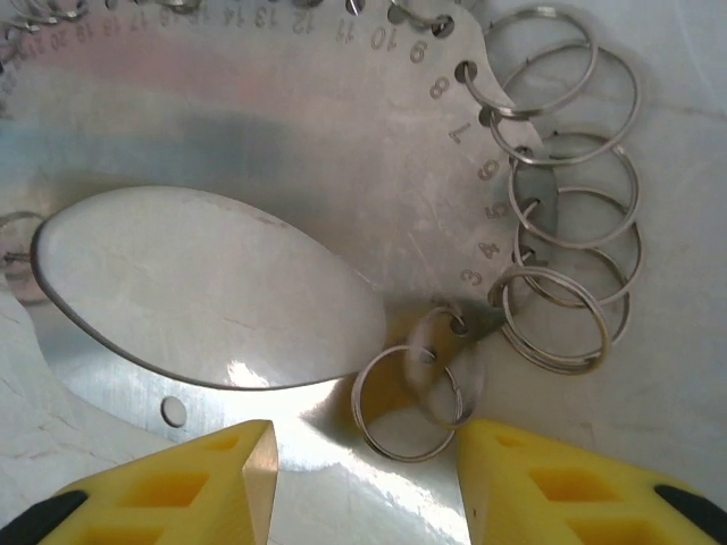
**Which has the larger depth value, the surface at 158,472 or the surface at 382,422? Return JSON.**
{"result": "surface at 382,422"}

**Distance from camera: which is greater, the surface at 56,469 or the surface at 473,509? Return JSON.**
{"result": "surface at 56,469"}

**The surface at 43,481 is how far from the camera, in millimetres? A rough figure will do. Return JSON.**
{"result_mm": 145}

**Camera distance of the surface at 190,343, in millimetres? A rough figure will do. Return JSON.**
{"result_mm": 119}

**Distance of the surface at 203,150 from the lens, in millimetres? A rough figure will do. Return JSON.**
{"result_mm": 112}

